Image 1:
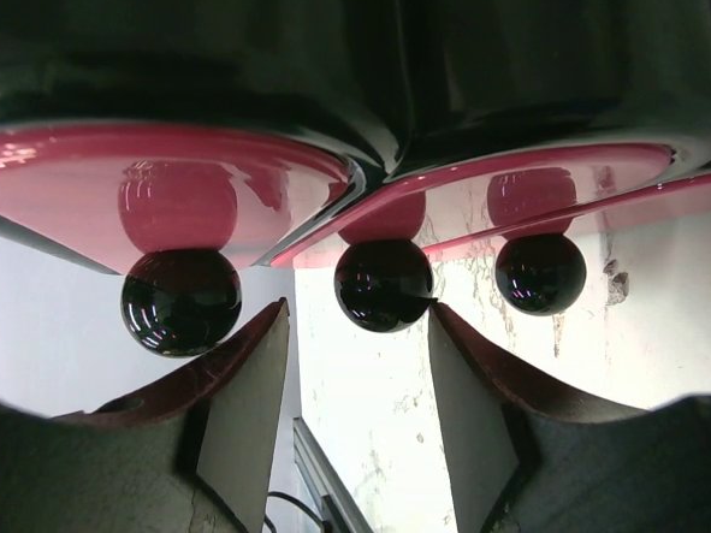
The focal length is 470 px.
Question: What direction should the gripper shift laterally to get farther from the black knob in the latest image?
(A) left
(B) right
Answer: (B) right

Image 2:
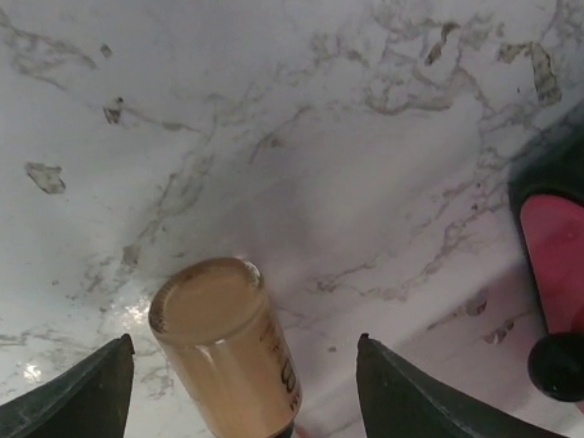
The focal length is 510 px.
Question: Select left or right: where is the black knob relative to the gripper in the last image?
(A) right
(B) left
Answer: (A) right

